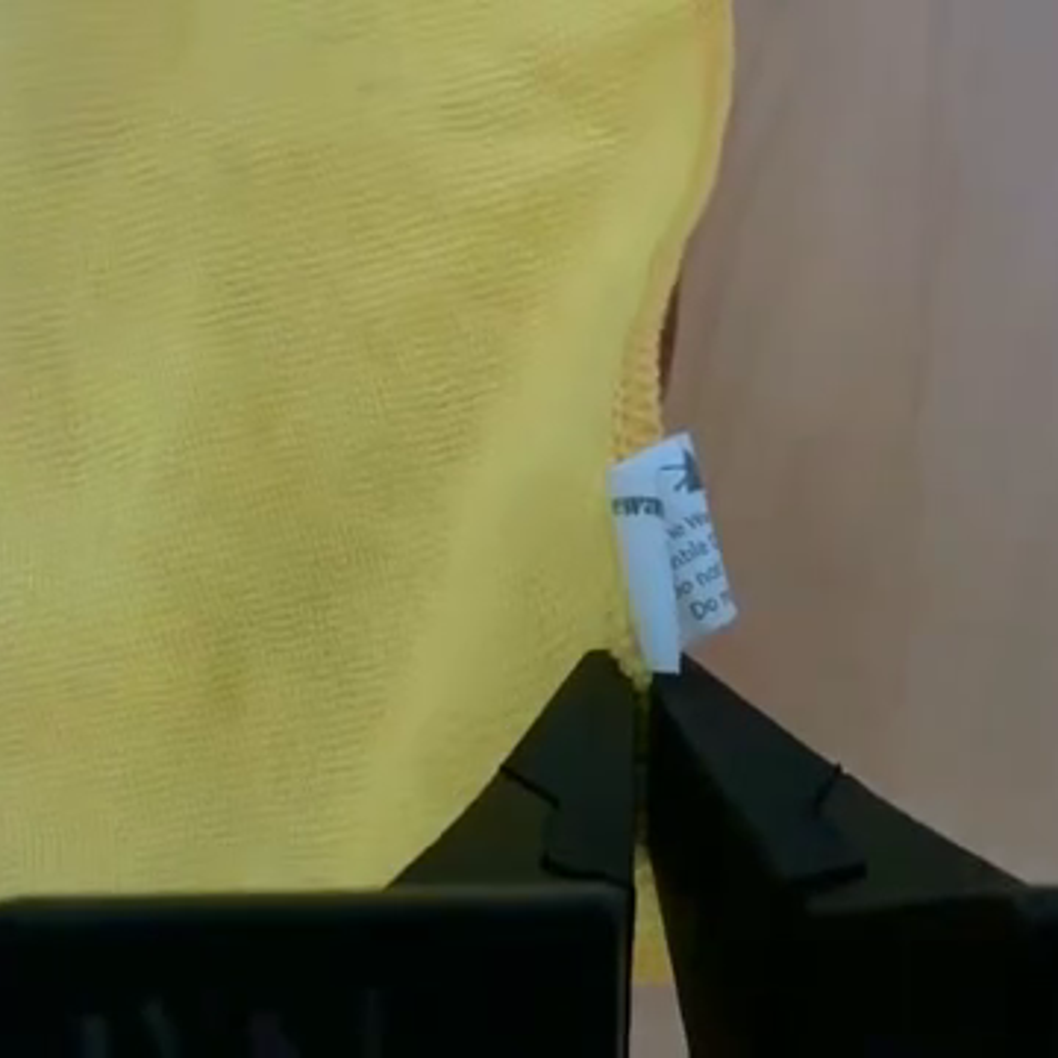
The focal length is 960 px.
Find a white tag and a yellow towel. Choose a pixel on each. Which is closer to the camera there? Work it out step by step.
White tag: pixel (683, 603), depth ≈ 10.7 cm
Yellow towel: pixel (133, 298), depth ≈ 15.8 cm
Depths: 10.7 < 15.8
Closer: white tag
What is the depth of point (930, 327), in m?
0.161
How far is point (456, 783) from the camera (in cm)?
14.8
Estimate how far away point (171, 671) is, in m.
0.161
